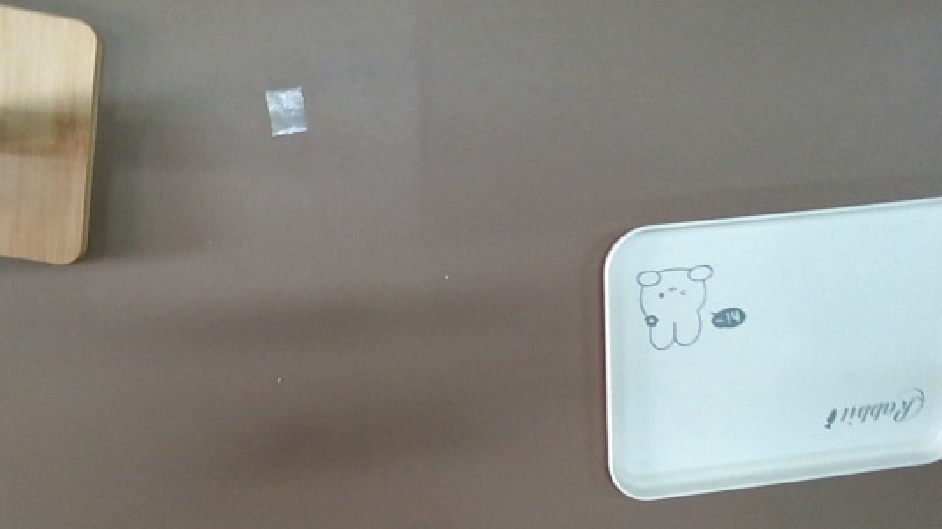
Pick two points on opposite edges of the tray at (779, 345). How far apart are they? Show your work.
True size ~ 22.1 cm
Opposite edges: (771, 214), (797, 480)
Apparent size = sqrt((797 - 771)**2 + (480 - 214)**2) = 267 px
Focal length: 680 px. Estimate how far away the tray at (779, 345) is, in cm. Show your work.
Depth = focal length * true size / apparent size = 680 * 22.1 / 267 = 56.3 cm
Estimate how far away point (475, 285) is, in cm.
50.3
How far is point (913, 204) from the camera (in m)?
0.518
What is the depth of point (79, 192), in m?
0.452
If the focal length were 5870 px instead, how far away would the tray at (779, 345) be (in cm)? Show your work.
Depth = focal length * true size / apparent size = 5870 * 22.1 / 267 = 485.9 cm
